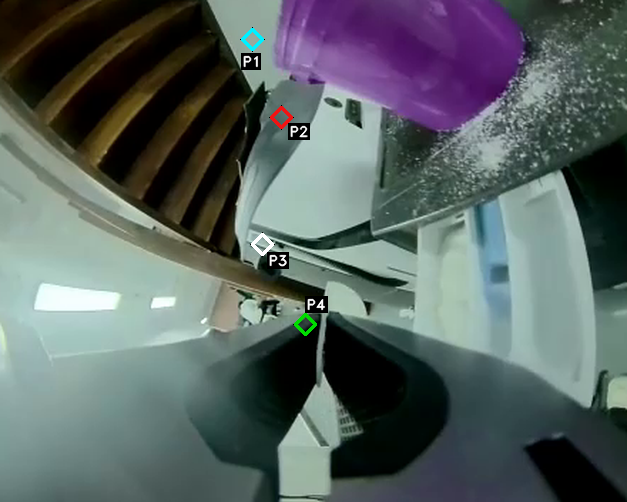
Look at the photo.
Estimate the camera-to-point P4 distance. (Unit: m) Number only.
0.106
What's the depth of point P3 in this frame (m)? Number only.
0.652
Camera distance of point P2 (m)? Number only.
0.444
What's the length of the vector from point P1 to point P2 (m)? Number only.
1.251
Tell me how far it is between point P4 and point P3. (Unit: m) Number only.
0.569
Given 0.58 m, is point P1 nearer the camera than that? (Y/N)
N
